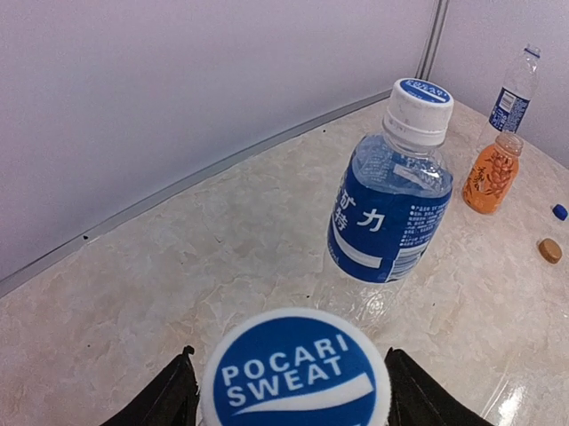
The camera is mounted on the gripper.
Q1. Distance of the surface at column 181, row 161 from the lens? Report lengths in inches. No need to be exact. Use a full sentence.
A1. The surface at column 181, row 161 sits 16in from the camera.

Q2. Work out how far the surface at column 181, row 161 is from the surface at column 485, row 254. Report lengths in inches. No need to be exact. Use a full sentence.
A2. The real-world distance between the surface at column 181, row 161 and the surface at column 485, row 254 is approximately 16in.

Q3. How distant is the surface at column 415, row 390 from the surface at column 334, row 227? Report lengths in inches. No need to be exact. Use a full sentence.
A3. In the real scene, the surface at column 334, row 227 and the surface at column 415, row 390 are separated by 5in, point to point.

Q4. Tell me how far into the scene the surface at column 415, row 390 sits, measured from the camera. Report lengths in inches. No need to be exact. Use a full sentence.
A4. The photo places the surface at column 415, row 390 at a depth of 3in.

Q5. The surface at column 345, row 219 or the surface at column 485, row 254: which one is farther away from the camera? Use a full sentence.
A5. Between the surface at column 485, row 254 and the surface at column 345, row 219, the one that lies farther from the camera is the surface at column 485, row 254.

Q6. Along the viewing direction, how far away is the surface at column 334, row 227? Report lengths in inches. No need to be exact. Use a full sentence.
A6. Judging by eye, the surface at column 334, row 227 is 7in from the camera.

Q7. Is the surface at column 228, row 161 less than 34in out from the lens?
A7. Yep

Q8. How far off is the surface at column 102, row 342 from whoever took this picture? Report lengths in inches. No need to be exact. Use a full sentence.
A8. Measured from the camera, the surface at column 102, row 342 is 9in away.

